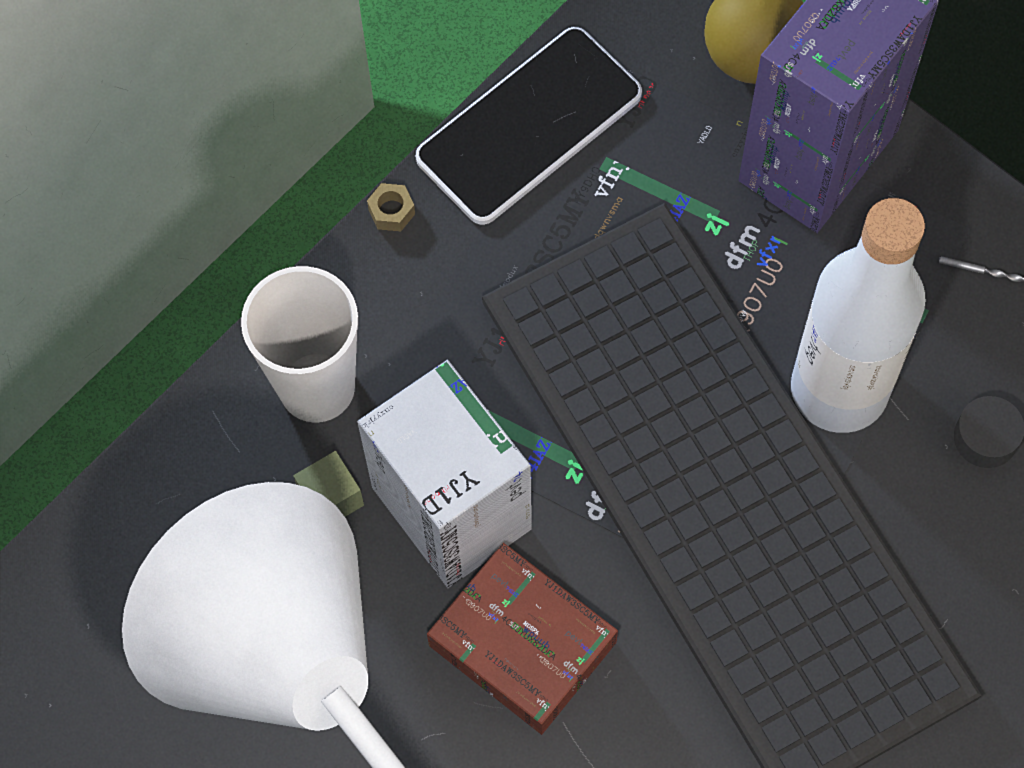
### What distance separates the point at (211, 154) from the camera?
6.7ft

### How far from the camera would you say the nut seen at (391, 195) is?
4.7ft

### What's the camera's distance to the phone seen at (528, 125)?
4.7ft

### Looking at this photo, is the point at (441, 107) farther from the camera than the point at (578, 233)? True or false?
True

### Depth-wise, which is further back, the point at (399, 401) or the point at (128, 366)?
The point at (128, 366)

### Please tell me the depth of the cube seen at (332, 483) as seen from the camera.
4.4ft

